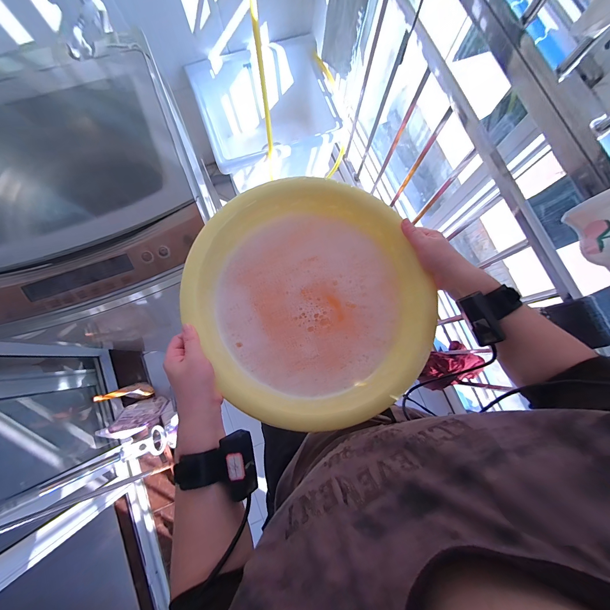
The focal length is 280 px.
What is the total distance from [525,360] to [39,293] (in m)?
0.809

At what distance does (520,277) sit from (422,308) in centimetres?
119.7

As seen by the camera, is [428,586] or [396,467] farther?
[396,467]

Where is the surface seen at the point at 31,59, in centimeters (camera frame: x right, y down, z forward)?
(-55.2, -49.5, 56.4)

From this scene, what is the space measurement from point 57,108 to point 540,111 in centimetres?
109.4

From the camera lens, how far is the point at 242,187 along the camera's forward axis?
1.234m

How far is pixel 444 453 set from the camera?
0.745 ft

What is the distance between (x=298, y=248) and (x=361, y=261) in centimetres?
11.2

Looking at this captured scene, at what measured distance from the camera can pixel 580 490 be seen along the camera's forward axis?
170 mm

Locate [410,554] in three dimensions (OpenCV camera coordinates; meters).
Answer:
(0.069, 0.164, 0.184)

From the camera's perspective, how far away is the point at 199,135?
3.894 feet

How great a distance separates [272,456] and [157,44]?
1.332 m

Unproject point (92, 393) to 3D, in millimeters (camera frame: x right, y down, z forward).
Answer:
(-935, 391, 1233)

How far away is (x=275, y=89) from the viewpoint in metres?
1.216

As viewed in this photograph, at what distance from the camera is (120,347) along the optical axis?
1.257 m

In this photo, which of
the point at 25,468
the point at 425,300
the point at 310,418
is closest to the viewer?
the point at 310,418

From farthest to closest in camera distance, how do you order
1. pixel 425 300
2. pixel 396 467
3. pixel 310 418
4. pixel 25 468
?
pixel 25 468 → pixel 425 300 → pixel 310 418 → pixel 396 467

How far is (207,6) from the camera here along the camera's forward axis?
0.911 meters

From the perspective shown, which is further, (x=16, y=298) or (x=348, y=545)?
(x=16, y=298)

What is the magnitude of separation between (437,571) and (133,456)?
1490mm

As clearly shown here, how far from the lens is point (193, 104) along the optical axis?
1.103 metres

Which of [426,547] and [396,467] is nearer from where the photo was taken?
[426,547]

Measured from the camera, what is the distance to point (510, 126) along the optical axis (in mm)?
630
